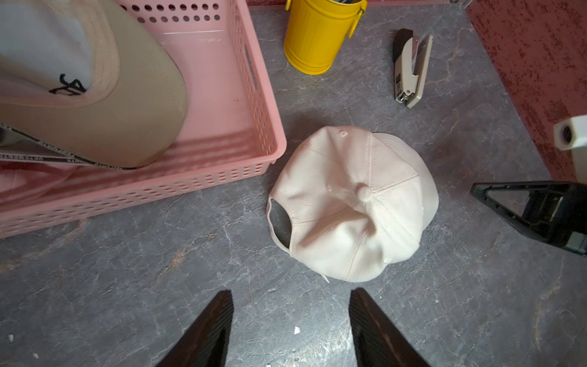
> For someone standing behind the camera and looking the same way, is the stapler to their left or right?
Right
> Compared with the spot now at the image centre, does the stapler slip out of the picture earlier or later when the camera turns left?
Earlier
